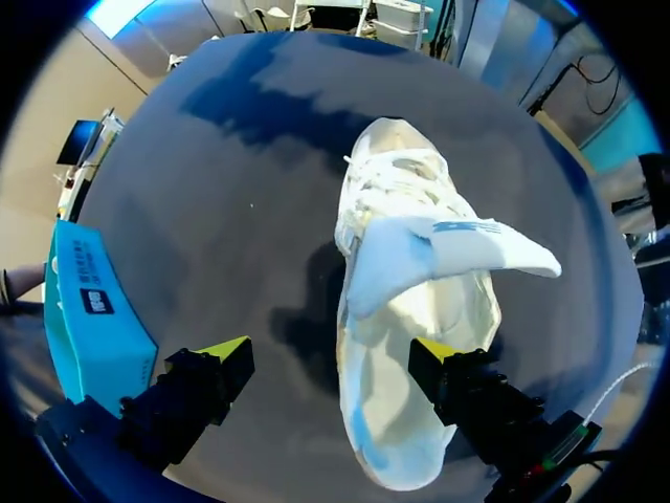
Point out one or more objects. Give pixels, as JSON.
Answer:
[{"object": "tongue", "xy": [460, 245]}]

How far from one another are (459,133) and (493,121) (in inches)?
3.33

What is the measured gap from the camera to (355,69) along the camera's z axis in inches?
9.93

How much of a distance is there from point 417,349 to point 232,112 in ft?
1.24

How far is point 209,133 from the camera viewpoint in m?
0.27

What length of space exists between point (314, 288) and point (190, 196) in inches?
8.48

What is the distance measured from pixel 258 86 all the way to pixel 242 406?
462mm

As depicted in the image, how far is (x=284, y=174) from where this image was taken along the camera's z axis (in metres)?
0.23

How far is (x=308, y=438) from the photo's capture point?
18.3cm

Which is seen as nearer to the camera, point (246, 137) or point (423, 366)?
point (423, 366)

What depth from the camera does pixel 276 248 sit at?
0.723 feet

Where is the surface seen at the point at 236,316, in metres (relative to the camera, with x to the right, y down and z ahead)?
(-0.104, 0.065, 0.215)

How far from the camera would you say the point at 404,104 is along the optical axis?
0.757ft

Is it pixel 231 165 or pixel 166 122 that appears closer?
pixel 231 165

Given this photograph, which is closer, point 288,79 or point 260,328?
point 260,328

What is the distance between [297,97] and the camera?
25.4 cm

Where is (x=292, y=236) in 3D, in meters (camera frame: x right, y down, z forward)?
(-0.041, -0.020, 0.220)

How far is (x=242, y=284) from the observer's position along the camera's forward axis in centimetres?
21.9
